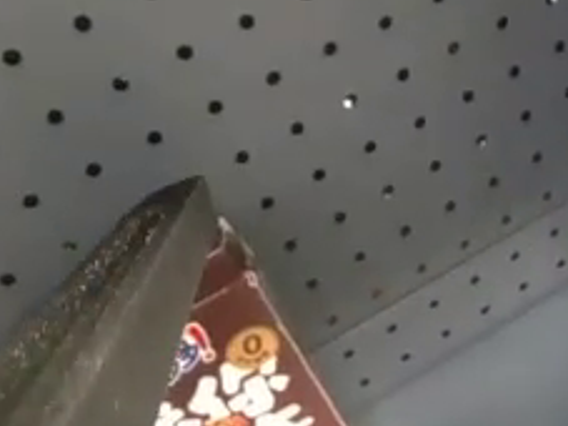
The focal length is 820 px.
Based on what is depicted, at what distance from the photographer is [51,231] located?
1.061 feet

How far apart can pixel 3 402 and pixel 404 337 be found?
1.102 feet

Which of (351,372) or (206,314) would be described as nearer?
(206,314)

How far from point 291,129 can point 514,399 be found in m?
0.177

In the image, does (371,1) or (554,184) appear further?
(554,184)

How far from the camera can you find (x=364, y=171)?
355 mm

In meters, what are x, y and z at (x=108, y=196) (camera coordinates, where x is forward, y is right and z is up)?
(0.324, -0.062, 0.006)

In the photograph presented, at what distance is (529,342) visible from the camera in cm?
41.6

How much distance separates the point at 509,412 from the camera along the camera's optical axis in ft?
1.276

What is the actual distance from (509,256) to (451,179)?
0.064m

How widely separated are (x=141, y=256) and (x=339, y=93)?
0.764 ft

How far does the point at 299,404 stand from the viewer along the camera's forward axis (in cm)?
34.3

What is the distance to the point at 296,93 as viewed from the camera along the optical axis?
1.075 feet

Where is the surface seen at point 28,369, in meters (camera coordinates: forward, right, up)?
(0.093, -0.026, -0.017)

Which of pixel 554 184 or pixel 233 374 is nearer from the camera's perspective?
pixel 233 374

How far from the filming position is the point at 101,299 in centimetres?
10.3

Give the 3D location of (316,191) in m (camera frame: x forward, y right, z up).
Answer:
(0.353, 0.015, 0.009)

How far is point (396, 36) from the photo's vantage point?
0.328 m

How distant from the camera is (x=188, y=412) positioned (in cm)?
32.5

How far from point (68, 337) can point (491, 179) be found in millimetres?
309

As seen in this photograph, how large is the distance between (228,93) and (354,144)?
0.058m
